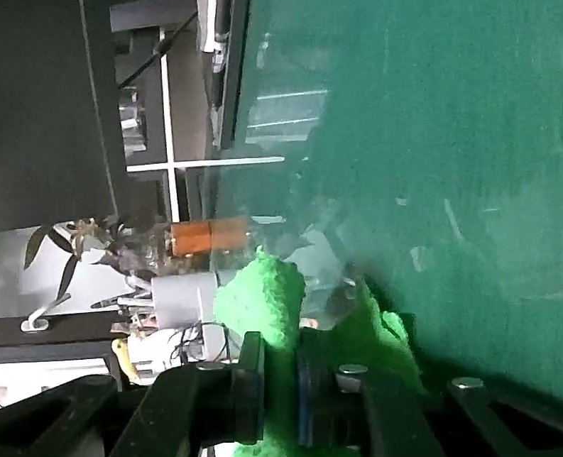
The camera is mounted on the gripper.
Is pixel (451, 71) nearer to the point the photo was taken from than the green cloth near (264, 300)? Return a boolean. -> true
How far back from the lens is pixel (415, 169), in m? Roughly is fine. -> 0.15 metres
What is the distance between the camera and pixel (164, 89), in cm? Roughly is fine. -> 199 centimetres
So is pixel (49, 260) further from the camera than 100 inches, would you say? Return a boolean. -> false
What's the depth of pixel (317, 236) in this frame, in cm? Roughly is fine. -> 25 centimetres
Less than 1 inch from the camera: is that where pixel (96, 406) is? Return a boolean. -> false
